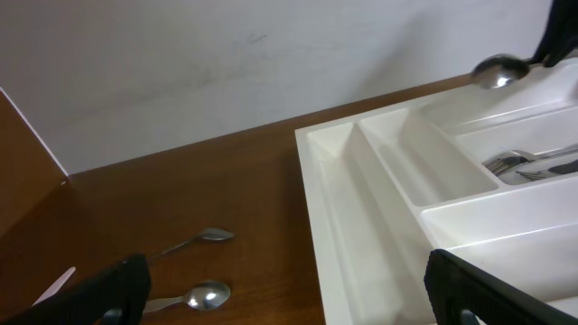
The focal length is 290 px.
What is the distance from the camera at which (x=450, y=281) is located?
0.08m

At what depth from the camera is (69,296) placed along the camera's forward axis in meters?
0.07

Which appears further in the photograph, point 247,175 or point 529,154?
point 247,175

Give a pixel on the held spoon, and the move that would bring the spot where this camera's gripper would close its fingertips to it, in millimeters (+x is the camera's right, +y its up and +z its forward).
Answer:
[499,70], offset (239, 139, 235)

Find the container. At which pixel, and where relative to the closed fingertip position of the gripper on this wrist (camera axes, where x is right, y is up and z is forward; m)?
(361, 199), offset (0.090, -0.011, 0.270)

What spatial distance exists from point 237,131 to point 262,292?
0.39 m

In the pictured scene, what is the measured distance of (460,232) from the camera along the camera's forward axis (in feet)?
0.88

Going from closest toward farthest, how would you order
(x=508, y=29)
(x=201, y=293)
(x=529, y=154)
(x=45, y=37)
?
(x=201, y=293)
(x=529, y=154)
(x=45, y=37)
(x=508, y=29)

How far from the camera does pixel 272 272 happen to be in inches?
11.75

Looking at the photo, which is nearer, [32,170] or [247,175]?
[247,175]

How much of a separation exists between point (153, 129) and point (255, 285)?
441 mm

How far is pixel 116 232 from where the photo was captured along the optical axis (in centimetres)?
42.4

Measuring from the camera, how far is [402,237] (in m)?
0.29

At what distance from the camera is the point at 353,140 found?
42.5 cm

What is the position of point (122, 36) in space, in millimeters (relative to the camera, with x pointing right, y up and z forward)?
(-298, 225, 515)

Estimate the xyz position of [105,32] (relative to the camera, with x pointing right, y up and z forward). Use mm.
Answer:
(-326, 231, 511)

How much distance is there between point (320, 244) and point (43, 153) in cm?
66.0

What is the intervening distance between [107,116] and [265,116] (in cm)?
31.7

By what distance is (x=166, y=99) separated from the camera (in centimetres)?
57.4
